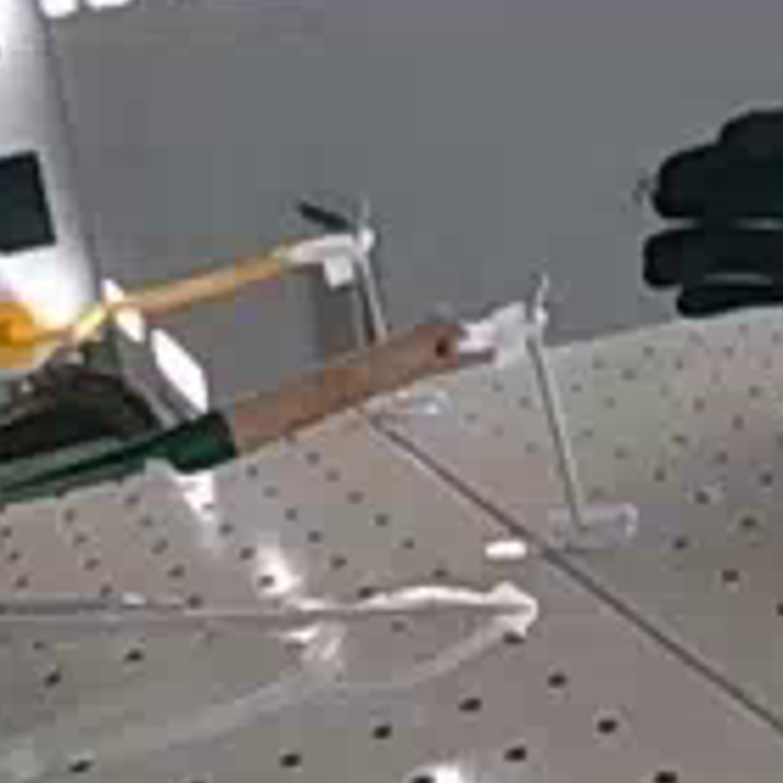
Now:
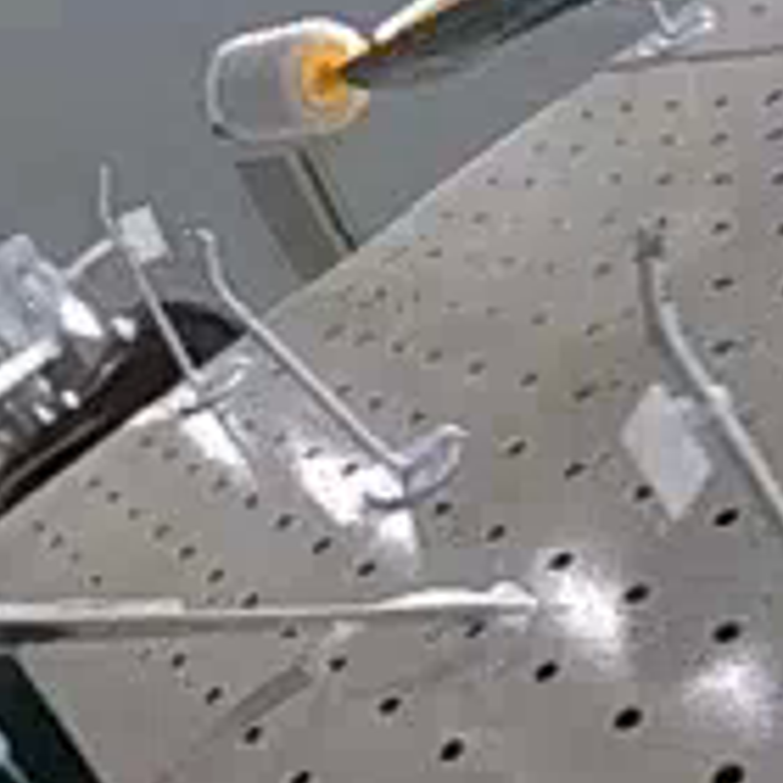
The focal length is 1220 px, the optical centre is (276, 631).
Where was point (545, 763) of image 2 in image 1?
out of view
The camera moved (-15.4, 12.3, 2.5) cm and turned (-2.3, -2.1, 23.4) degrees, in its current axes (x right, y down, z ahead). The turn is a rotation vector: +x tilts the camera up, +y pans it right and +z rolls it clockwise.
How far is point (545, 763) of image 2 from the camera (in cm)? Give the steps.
In image 1: out of view, so can't triangulate
Depth by eye ≈ 26.0 cm
